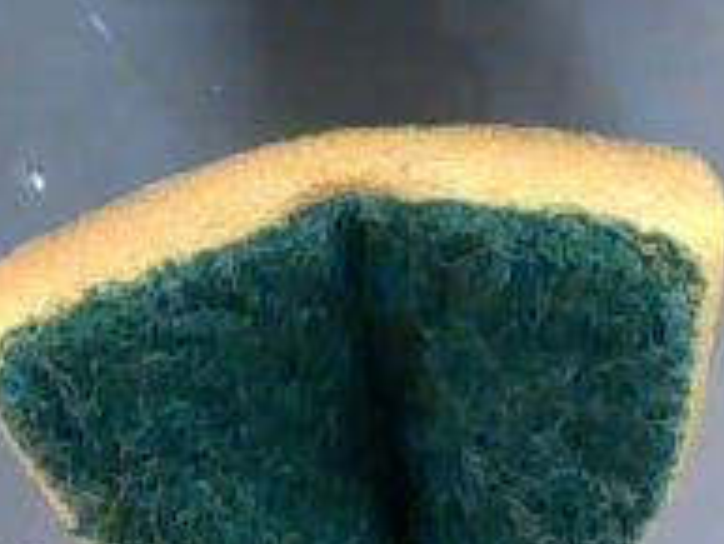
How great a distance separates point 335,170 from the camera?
8.6cm

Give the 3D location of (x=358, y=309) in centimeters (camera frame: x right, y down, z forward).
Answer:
(0.0, 0.3, 8.4)

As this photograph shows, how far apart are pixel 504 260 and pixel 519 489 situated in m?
0.02

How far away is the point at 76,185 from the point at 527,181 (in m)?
0.12

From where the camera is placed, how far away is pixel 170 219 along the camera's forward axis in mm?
86

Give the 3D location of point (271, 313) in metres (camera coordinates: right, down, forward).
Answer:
(-0.006, 0.003, 0.082)

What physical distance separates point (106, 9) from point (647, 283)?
0.416 feet

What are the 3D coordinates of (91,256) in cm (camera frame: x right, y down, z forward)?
(-1.9, -0.1, 8.5)

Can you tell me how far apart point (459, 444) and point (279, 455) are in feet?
0.04

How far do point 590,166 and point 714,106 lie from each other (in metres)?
0.12

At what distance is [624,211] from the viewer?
0.277ft

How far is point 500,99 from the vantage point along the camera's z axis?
19.2 cm

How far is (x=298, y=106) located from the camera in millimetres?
192

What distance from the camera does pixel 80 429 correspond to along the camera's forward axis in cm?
8.2

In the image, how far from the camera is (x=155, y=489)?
3.23 inches

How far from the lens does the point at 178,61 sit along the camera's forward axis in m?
0.19

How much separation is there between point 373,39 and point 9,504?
3.82 inches

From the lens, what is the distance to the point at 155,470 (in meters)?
0.08
